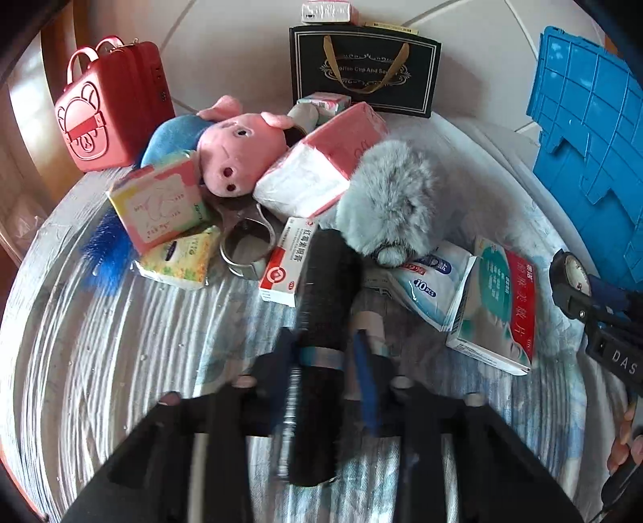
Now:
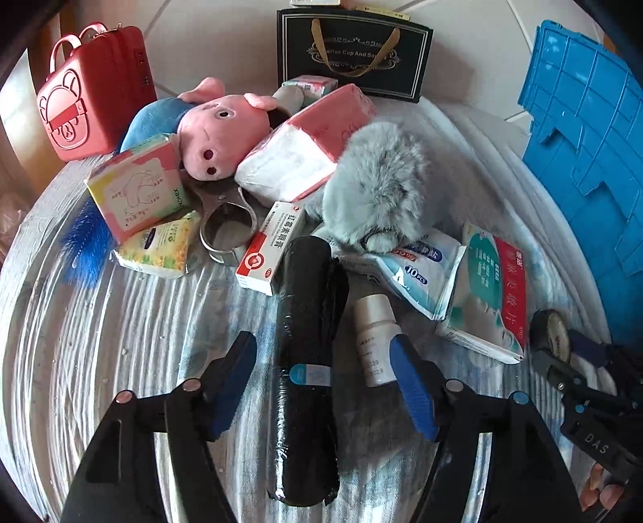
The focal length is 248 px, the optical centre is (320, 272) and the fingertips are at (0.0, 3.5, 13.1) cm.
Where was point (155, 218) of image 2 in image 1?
[176, 231]
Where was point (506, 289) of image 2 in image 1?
[516, 302]
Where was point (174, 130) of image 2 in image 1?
[194, 147]
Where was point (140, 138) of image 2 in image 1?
[160, 153]
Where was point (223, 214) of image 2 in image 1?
[242, 229]
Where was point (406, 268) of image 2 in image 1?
[414, 282]
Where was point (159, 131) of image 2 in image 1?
[179, 148]
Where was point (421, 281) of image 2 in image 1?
[429, 293]
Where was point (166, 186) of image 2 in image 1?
[187, 201]
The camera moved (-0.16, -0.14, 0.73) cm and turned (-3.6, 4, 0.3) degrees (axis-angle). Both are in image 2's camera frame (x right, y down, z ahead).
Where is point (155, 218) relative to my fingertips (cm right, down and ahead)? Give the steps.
Same point in image 1: (176, 231)
Lens distortion: too large to triangulate
Depth by eye: about 17.5 cm
Right of the camera: about -14.2 cm
Down from the camera: about -4.7 cm
Offset = (right, down, depth) - fingertips = (-14.2, -4.7, 17.5) - (0.0, 3.5, 13.1) = (-14.2, -8.2, 4.4) cm
Between the fingers? no
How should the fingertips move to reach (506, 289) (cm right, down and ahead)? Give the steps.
Same point in image 1: (516, 302)
Lens distortion: too large to triangulate
Depth by eye: about 14.8 cm
Right of the camera: about 14.1 cm
Down from the camera: about 1.3 cm
Offset = (right, down, depth) - fingertips = (14.1, 1.3, 14.8) - (0.0, 3.5, 13.1) = (14.1, -2.2, 1.7) cm
Between the fingers? no
